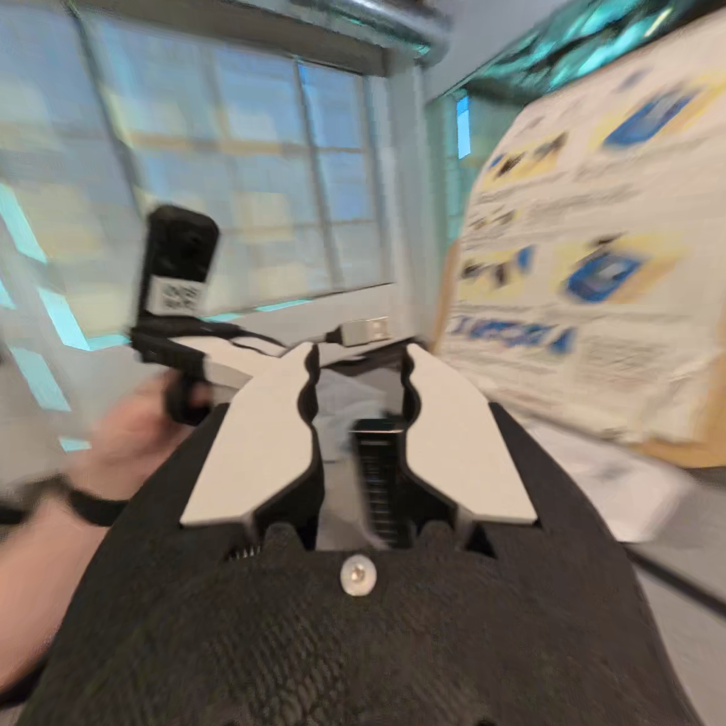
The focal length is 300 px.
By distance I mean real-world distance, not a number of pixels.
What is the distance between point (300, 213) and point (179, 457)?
3.272 metres

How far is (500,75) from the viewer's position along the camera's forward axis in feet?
11.131

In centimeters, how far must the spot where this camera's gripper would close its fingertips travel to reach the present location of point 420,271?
356.3

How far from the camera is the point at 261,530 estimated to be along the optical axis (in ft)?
0.211

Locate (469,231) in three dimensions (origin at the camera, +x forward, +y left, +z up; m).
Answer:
(0.441, -0.155, 0.191)

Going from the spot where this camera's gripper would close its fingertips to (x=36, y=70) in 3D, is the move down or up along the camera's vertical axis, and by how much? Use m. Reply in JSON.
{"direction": "up", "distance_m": 1.809}

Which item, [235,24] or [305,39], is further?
[305,39]

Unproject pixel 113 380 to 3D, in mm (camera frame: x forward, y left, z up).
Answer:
(2361, 1933, -139)

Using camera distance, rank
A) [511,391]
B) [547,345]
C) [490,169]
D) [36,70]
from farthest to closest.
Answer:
[36,70] > [490,169] > [511,391] > [547,345]

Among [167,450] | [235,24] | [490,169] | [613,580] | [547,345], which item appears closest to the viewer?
[613,580]

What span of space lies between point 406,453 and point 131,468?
236mm

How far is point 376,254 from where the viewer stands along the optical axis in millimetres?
3490

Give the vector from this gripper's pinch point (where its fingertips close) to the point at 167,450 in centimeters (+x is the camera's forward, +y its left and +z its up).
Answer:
(8.0, 14.3, -7.1)

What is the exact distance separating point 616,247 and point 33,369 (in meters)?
2.979

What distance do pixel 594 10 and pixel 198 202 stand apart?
11.487ft

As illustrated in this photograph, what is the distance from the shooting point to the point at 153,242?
0.685 feet

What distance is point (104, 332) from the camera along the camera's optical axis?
230.9 centimetres

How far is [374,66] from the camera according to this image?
2.974 meters

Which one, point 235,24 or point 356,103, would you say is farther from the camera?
point 356,103

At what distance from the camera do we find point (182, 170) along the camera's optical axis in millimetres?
2392

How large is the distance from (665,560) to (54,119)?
335.2 centimetres

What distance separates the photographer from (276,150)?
8.945 feet

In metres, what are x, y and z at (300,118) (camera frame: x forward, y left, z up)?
(2.781, 0.571, 2.235)

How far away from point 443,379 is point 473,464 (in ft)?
0.117

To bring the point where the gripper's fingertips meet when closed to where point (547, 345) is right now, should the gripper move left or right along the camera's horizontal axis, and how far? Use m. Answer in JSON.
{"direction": "right", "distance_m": 0.208}

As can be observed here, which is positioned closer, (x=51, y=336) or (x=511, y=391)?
(x=511, y=391)

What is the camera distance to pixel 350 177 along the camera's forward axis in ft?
10.346
